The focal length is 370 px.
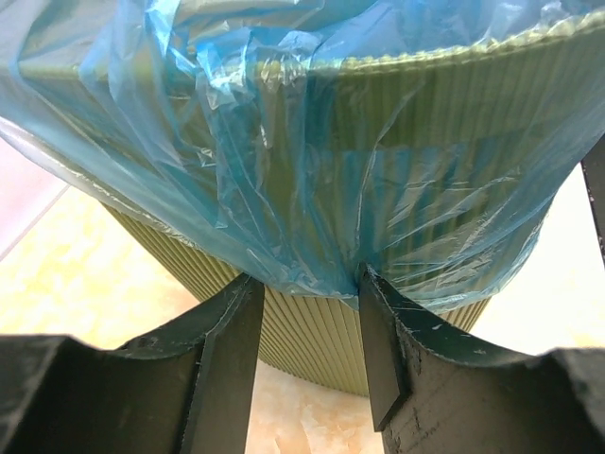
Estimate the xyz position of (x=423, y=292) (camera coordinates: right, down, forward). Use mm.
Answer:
(46, 26, 146)

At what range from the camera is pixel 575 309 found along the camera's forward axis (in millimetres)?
324

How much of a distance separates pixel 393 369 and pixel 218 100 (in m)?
0.071

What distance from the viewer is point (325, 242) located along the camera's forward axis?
11.5cm

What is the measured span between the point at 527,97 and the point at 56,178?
2.276 ft

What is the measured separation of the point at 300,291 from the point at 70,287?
16.80 inches

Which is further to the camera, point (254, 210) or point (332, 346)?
point (332, 346)

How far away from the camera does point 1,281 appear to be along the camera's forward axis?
471 millimetres

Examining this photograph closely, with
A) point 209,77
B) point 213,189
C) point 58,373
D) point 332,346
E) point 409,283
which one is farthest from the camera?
point 332,346

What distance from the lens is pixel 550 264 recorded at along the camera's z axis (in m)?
0.355

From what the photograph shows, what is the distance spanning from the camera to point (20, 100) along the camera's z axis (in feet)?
0.340

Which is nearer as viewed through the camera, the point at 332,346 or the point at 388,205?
the point at 388,205

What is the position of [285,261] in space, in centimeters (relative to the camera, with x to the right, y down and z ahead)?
(-0.7, 1.1, 11.8)

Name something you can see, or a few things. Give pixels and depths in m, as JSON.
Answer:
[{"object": "ribbed bin wall", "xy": [312, 330], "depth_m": 0.204}]

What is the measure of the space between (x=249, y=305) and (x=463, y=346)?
0.213 feet

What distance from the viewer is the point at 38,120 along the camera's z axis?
10.7 centimetres

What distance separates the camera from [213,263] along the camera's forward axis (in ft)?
0.601

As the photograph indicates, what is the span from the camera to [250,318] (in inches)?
4.66
